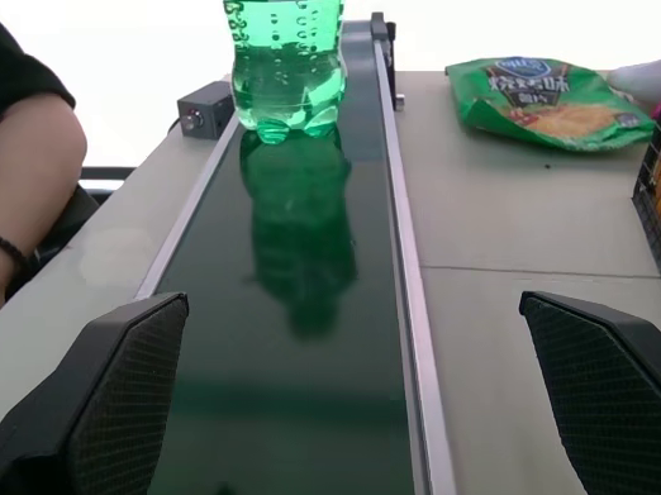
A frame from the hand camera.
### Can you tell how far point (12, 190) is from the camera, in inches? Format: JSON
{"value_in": 16}

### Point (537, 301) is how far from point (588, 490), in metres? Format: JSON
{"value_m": 0.03}

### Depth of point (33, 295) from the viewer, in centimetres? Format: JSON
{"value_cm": 27}

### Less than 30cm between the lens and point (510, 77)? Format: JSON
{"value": false}

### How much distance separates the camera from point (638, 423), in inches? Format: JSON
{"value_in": 3}

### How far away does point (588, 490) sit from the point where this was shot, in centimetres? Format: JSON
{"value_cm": 8}

